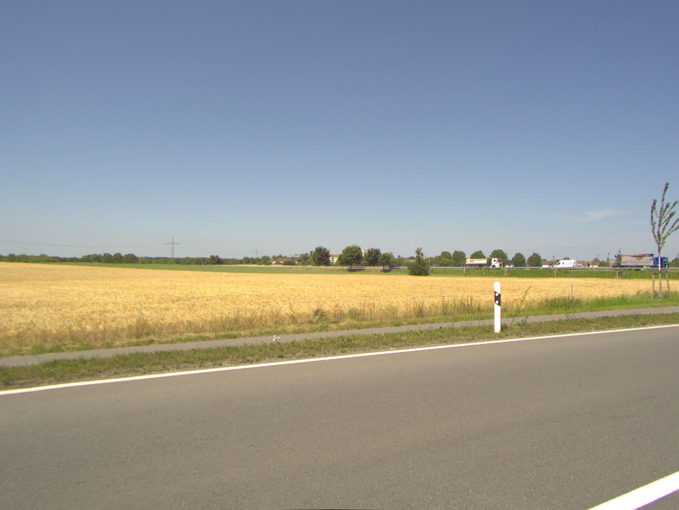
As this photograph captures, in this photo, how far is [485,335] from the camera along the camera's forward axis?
807 centimetres

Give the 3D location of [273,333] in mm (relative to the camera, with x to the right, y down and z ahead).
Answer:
(-1939, 2195, 12124)

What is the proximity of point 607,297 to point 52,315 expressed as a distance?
23.8m

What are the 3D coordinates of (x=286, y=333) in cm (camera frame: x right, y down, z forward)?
(-154, 220, 1212)

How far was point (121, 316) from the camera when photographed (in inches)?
495

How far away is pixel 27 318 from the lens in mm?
12010

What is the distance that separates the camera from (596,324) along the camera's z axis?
9544mm

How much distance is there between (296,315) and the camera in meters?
14.6

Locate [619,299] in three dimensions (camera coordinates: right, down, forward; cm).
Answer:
(1411, 217, 2123)

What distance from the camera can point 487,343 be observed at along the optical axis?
718 centimetres

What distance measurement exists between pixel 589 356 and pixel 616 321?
461 cm

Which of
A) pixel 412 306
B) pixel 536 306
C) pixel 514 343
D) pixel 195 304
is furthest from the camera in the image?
pixel 536 306

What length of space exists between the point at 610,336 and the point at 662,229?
826 inches

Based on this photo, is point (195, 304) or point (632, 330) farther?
point (195, 304)

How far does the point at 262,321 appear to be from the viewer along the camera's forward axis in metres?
13.9

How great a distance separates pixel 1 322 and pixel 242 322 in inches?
257

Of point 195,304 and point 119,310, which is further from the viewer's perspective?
point 195,304

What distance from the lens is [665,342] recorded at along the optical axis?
7671mm

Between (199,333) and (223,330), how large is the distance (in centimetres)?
75

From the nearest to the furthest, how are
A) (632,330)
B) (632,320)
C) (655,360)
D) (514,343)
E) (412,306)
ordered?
(655,360), (514,343), (632,330), (632,320), (412,306)

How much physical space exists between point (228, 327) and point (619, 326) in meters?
10.7

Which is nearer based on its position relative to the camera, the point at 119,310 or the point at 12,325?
the point at 12,325

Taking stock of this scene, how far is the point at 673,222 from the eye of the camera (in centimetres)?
2431
